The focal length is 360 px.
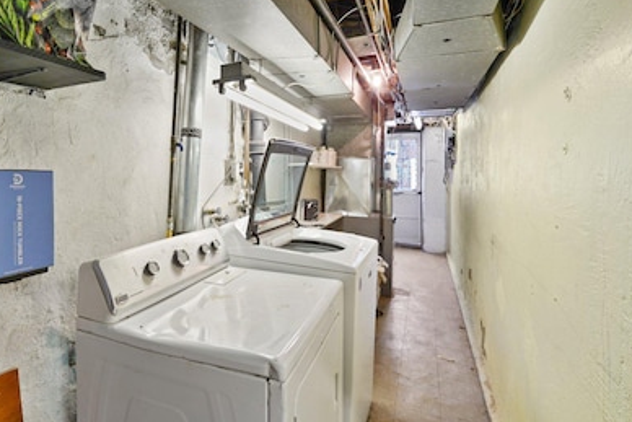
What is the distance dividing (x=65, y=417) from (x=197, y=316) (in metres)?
0.68

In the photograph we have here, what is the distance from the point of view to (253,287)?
4.98ft

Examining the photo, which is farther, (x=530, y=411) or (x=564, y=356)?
(x=530, y=411)

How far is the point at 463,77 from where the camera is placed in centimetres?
306

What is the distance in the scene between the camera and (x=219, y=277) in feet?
5.26

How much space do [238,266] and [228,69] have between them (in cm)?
102

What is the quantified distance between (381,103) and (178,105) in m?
3.57

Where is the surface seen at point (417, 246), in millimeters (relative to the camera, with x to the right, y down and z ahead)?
(1774, 618, 7637)

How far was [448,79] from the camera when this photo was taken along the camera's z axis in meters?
3.10

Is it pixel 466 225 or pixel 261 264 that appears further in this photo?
pixel 466 225

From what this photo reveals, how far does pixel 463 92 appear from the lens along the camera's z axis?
363cm

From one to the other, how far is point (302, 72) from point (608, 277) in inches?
78.7

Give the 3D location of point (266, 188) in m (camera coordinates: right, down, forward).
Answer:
(-0.35, -0.15, 2.23)

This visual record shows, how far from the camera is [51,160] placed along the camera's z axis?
1121 millimetres

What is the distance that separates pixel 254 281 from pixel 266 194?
784 millimetres

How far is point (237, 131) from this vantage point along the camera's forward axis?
2.50m

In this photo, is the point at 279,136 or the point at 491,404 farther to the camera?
the point at 279,136

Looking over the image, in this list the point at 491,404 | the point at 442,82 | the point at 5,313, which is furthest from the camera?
the point at 442,82

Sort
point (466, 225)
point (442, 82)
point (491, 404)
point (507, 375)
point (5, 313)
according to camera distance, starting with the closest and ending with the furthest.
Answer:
point (5, 313) → point (507, 375) → point (491, 404) → point (442, 82) → point (466, 225)

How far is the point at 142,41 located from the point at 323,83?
63.8 inches

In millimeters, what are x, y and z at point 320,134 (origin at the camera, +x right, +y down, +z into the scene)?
(-27, -1045, 4785)

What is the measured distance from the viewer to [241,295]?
142 centimetres

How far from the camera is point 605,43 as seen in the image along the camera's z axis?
108 centimetres
